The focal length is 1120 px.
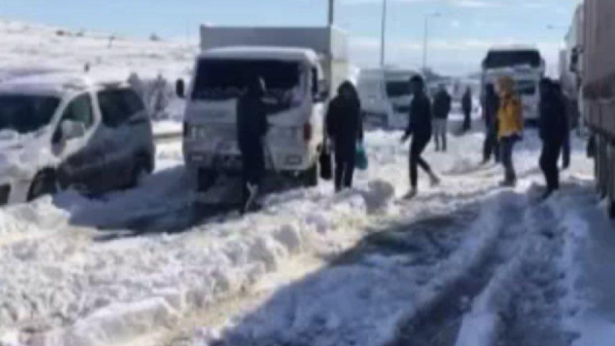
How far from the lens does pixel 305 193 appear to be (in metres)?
15.6

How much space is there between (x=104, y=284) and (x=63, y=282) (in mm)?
328

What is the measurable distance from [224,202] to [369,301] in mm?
7527

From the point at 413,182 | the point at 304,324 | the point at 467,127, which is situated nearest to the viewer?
the point at 304,324

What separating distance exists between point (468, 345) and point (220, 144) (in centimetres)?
985

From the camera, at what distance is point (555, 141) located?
53.2 feet

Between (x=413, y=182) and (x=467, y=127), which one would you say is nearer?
(x=413, y=182)

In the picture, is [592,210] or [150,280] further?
[592,210]

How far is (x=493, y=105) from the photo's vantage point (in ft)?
73.0

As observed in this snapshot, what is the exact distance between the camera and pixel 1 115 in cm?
1521

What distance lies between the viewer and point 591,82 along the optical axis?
13.4m

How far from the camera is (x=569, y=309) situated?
8.52m

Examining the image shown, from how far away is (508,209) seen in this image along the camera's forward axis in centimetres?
1521

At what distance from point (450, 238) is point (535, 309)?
12.8 feet

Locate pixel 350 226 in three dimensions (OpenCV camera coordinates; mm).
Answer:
(517, 649, 13492)

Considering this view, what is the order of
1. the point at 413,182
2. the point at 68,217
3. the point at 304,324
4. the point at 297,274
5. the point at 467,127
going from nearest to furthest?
the point at 304,324 → the point at 297,274 → the point at 68,217 → the point at 413,182 → the point at 467,127

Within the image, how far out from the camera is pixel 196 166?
17043 millimetres

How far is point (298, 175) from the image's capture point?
57.3 feet

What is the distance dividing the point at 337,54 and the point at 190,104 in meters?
7.35

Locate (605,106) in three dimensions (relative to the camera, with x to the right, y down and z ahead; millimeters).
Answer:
(3064, -689, 11406)

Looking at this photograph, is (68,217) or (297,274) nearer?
(297,274)

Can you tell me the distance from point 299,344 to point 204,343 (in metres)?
0.66

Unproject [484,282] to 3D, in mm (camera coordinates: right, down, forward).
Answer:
(1593, 989, 9986)
